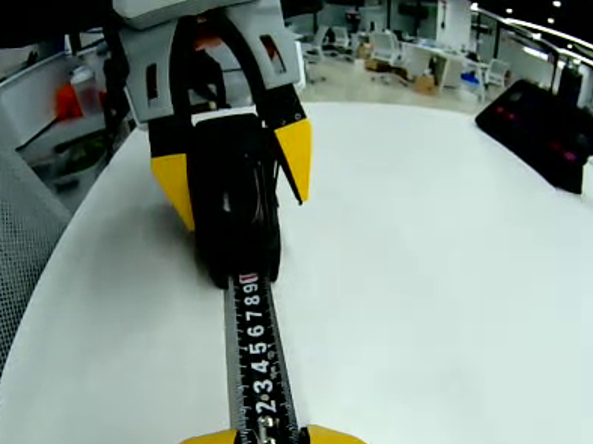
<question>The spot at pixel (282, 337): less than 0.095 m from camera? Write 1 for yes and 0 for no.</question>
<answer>0</answer>
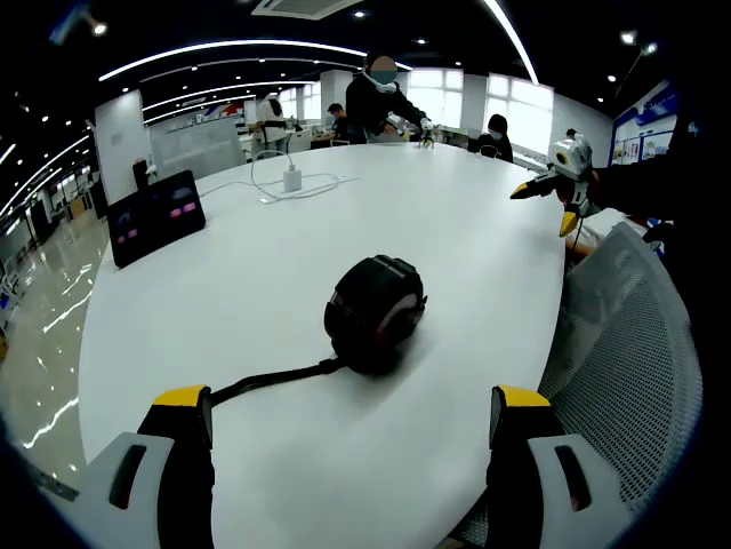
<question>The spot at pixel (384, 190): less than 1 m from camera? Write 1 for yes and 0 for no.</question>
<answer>1</answer>
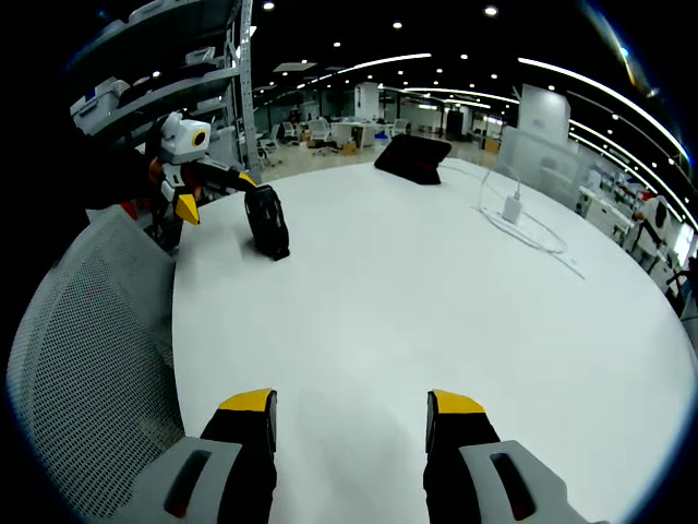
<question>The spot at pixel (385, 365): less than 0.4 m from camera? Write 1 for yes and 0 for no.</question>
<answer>1</answer>
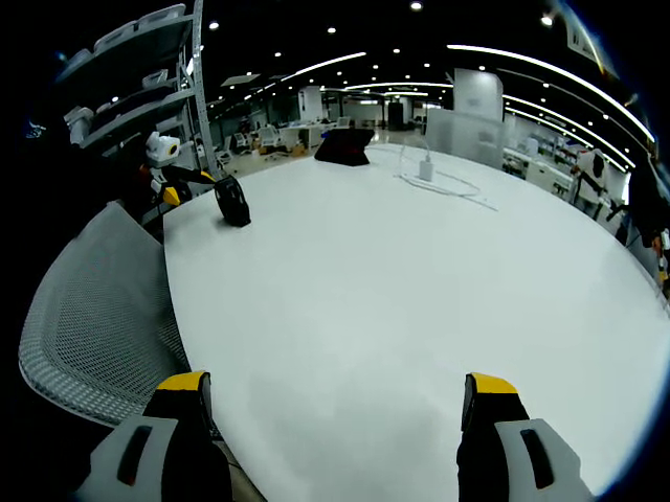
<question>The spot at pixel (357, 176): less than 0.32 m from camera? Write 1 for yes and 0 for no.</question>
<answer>0</answer>
